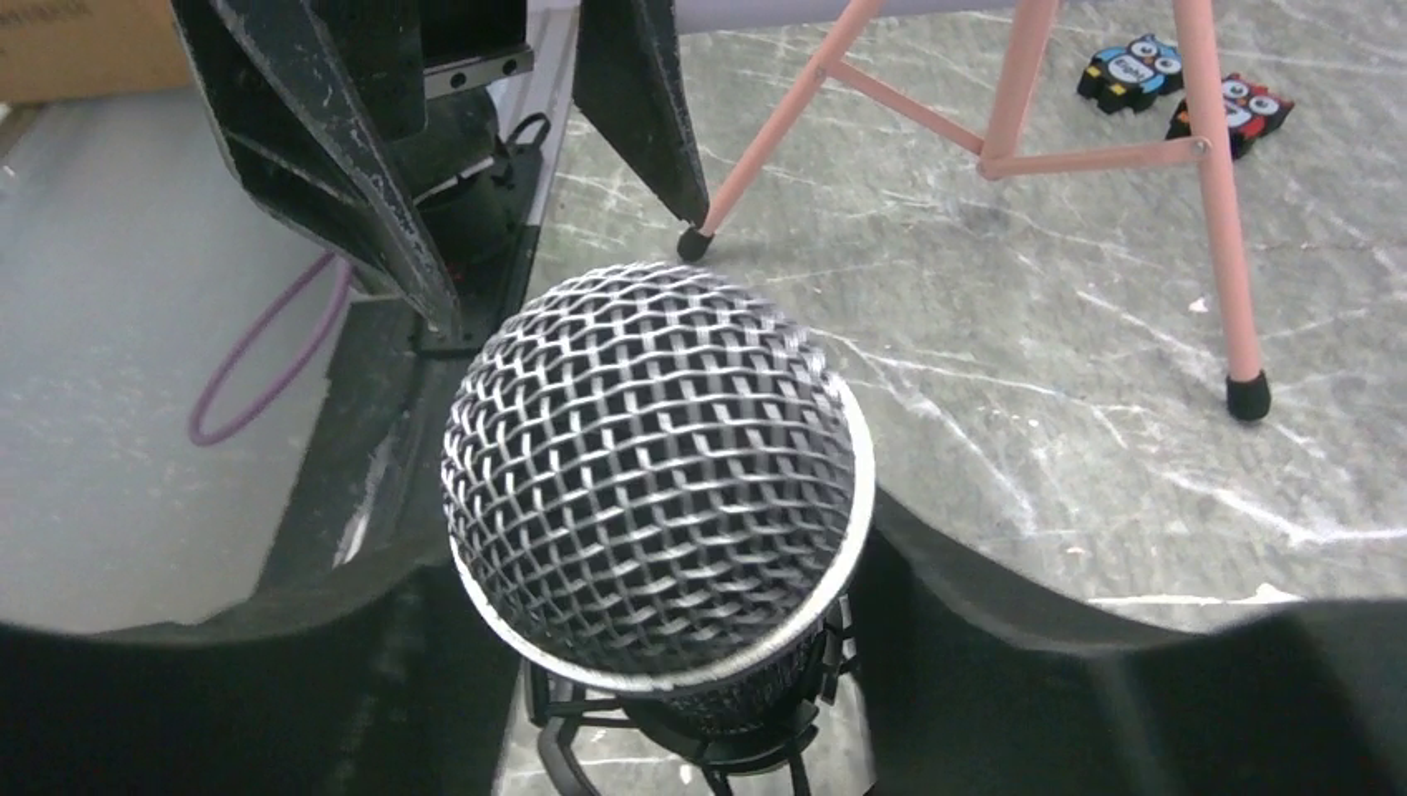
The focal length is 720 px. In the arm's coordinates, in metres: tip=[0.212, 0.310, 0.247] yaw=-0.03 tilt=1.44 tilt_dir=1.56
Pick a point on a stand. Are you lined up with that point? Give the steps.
Stand: pixel (1203, 150)
Spot straight below the gripper: (758, 695)
Error right in the picture ≈ 0.219 m
Error up in the picture ≈ 0.209 m
Picture right, in the arm's axes = (cos(yaw), sin(yaw)) = (cos(-0.03), sin(-0.03)) = (1.000, -0.030)
Picture up, in the arm's axes = (-sin(yaw), cos(yaw)) = (0.030, 1.000)
Move = error right * picture right + error up * picture up = 0.219 * (1.000, -0.030) + 0.209 * (0.030, 1.000) = (0.225, 0.202) m
Goal = tip + move = (0.212, 0.310) + (0.225, 0.202) = (0.437, 0.512) m
Distance to move = sqrt(0.225^2 + 0.202^2) = 0.302 m
Lined up (within 0.02 m)? 0.302 >= 0.02, so no
